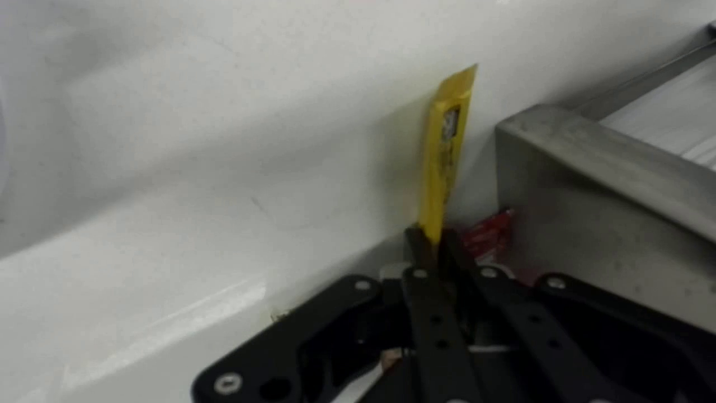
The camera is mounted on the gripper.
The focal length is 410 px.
(1) How far away from the viewer does the napkin holder sit?
Options: 43 centimeters | 24 centimeters | 13 centimeters | 7 centimeters
Solution: 13 centimeters
(2) Which has the larger distance to the camera, the red packet at column 488, row 232 or the narrow yellow packet at column 444, row 151?
Options: the red packet | the narrow yellow packet
Solution: the red packet
(3) Compute the real length of the narrow yellow packet at column 444, row 151.
Options: 6 centimeters | 11 centimeters | 34 centimeters | 19 centimeters
Solution: 6 centimeters
